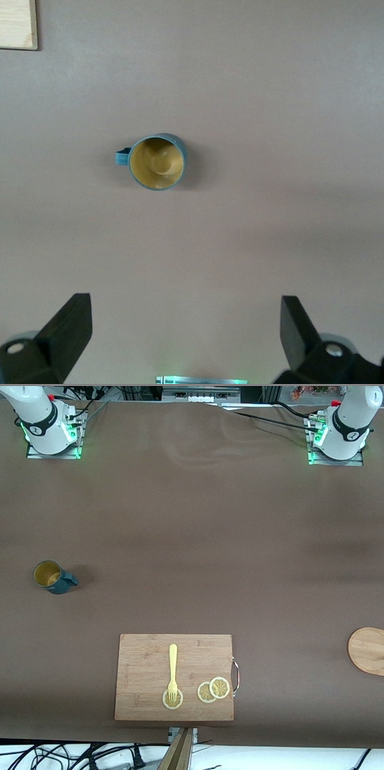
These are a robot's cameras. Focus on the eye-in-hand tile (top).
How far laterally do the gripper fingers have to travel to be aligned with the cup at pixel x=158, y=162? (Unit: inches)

3.0 inches left

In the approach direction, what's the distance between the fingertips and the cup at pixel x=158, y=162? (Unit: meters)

approximately 0.408 meters

